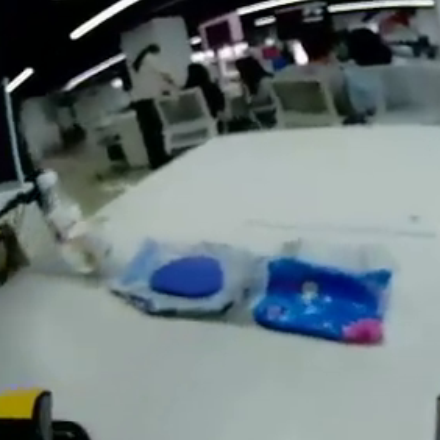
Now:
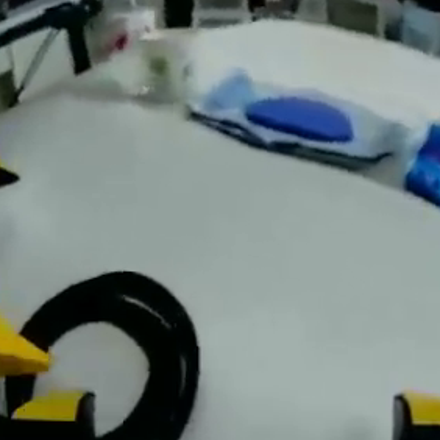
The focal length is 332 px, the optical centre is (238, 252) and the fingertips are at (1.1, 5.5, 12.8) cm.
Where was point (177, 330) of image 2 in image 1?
out of view
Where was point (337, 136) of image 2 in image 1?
[208, 290]
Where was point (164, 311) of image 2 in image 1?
[81, 437]
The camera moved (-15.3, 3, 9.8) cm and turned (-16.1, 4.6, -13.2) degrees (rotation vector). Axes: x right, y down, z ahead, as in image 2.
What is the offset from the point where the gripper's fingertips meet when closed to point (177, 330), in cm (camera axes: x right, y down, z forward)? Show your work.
In image 1: out of view, so can't triangulate
Depth ≈ 15.4 cm
Right of the camera = (x − centre x) × depth ÷ focal length = (177 − 238) × 15.4 ÷ 332 = -2.8 cm
Down from the camera = (y − centre y) × depth ÷ focal length = (330 − 252) × 15.4 ÷ 332 = 3.6 cm
From the fingertips = (right, down, depth) − fingertips = (-2.8, 3.6, 15.4) − (1.1, 5.5, 12.8) = (-3.9, -1.9, 2.6) cm
Would the fingertips close on that exact spot? no
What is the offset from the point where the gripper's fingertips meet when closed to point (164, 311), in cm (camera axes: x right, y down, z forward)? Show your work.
In image 1: (81, 437)
Lens distortion: too large to triangulate
Depth ≈ 16.2 cm
Right of the camera ≈ -3.7 cm
Down from the camera ≈ 3.0 cm
From the fingertips = (right, down, depth) − fingertips = (-3.7, 3.0, 16.2) − (1.1, 5.5, 12.8) = (-4.8, -2.5, 3.4) cm
Would the fingertips close on that exact spot? no
